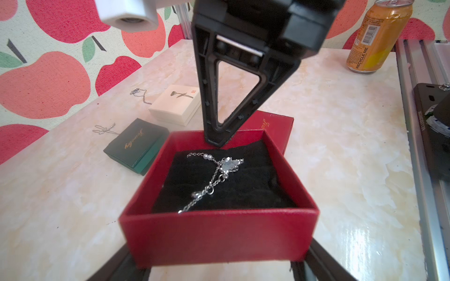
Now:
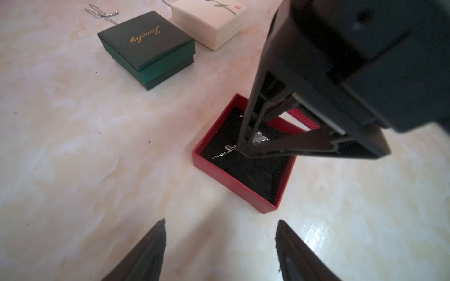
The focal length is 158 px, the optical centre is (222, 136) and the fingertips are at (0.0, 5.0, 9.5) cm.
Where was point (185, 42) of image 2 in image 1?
[161, 133]
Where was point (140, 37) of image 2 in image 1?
[131, 142]
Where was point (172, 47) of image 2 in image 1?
[153, 141]
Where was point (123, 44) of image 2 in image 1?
[121, 151]
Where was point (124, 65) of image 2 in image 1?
[124, 165]
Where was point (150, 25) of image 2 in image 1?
[136, 130]
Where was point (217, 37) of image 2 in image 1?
[183, 118]
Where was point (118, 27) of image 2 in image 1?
[116, 139]
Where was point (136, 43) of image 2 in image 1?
[129, 147]
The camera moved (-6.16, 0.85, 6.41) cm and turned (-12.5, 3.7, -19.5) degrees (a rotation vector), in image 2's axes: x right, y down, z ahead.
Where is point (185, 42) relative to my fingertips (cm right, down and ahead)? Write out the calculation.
Match in image 1: (161, 133)
Lens distortion: small, but non-square pixels can throw off triangulation
Depth ≈ 19.8 cm
Right of the camera ≈ -4.6 cm
Down from the camera ≈ -11.1 cm
From the fingertips = (right, down, depth) − fingertips = (-4.6, -11.1, 19.8) − (0.0, 5.0, 9.5) = (-4.6, -16.1, 10.3) cm
Would closing now pinch that exact spot? no
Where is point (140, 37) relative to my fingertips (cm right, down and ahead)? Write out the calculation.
Match in image 1: (131, 142)
Lens distortion: small, but non-square pixels can throw off triangulation
Depth ≈ 19.3 cm
Right of the camera ≈ -10.0 cm
Down from the camera ≈ -11.4 cm
From the fingertips = (right, down, depth) − fingertips = (-10.0, -11.4, 19.3) − (0.0, 5.0, 9.5) = (-10.0, -16.4, 9.8) cm
Would closing now pinch that exact spot? no
